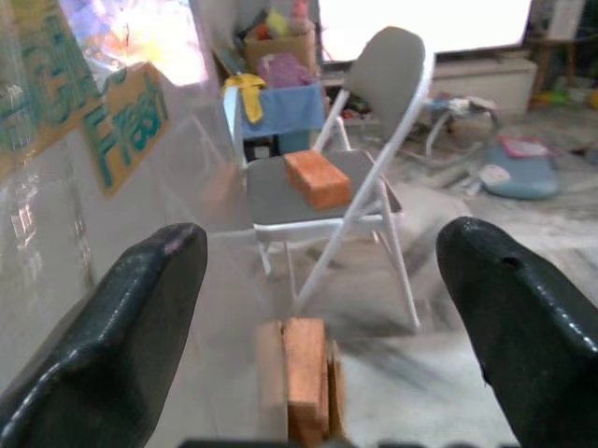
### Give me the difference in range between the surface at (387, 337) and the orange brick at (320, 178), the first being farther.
Around 17.2 centimeters.

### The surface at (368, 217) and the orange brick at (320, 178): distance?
Around 14.1 centimeters.

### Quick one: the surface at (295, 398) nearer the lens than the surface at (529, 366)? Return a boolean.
False

